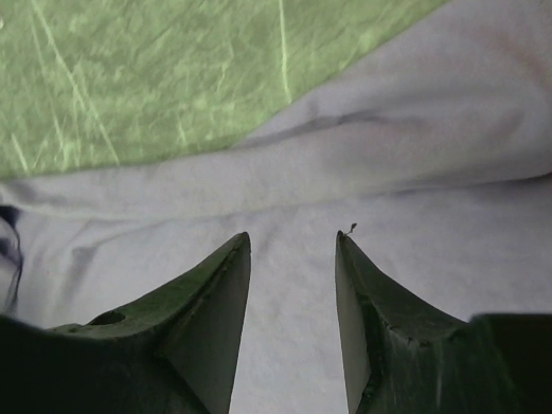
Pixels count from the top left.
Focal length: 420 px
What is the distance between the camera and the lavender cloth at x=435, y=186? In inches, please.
That's 6.7 inches.
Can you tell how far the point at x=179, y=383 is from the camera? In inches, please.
The depth is 2.9 inches.
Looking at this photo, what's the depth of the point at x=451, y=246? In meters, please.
Looks like 0.175 meters.
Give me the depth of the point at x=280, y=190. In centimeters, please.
Approximately 19.7 centimeters.
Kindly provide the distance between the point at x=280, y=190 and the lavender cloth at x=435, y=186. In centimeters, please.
Straight line: 7.0 centimeters.
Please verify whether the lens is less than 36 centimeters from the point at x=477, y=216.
yes
